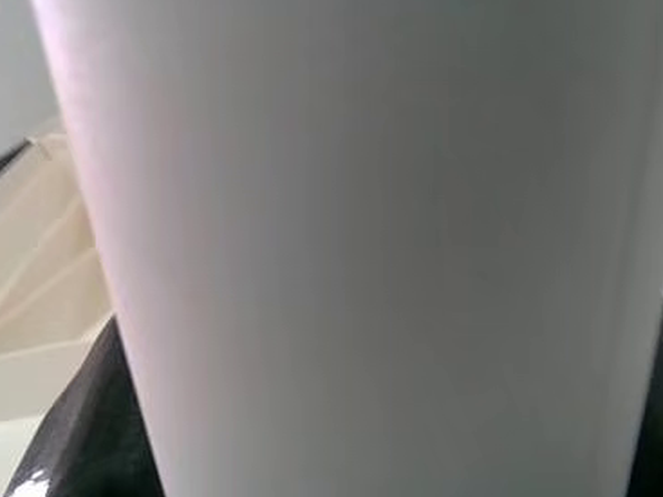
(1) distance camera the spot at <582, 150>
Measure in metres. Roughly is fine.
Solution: 0.05
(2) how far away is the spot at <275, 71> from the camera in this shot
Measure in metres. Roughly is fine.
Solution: 0.04
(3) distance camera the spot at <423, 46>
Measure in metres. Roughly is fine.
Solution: 0.04
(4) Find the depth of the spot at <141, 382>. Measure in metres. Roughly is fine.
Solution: 0.06
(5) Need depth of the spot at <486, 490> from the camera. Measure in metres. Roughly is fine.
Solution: 0.06
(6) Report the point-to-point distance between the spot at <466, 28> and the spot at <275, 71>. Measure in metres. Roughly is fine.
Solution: 0.01
